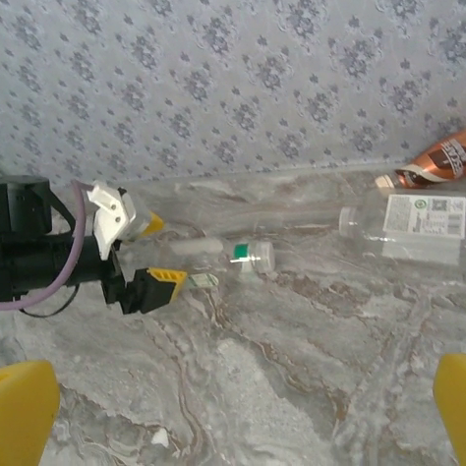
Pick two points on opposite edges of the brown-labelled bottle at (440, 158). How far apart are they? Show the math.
True span ≈ 5.3 cm
Opposite edges: (434, 143), (451, 180)
Span in pixels = √((451 - 434)² + (180 - 143)²) = 41 px
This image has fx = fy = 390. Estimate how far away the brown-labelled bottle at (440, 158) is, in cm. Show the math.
Depth = focal length × true span / span in pixels = 390 × 5.3 / 41 = 50.4 cm
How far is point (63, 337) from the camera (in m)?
0.56
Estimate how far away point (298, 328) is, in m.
0.46
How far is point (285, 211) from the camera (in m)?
0.58
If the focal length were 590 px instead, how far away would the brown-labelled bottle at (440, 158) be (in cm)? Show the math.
Depth = focal length × true span / span in pixels = 590 × 5.3 / 41 = 76.3 cm
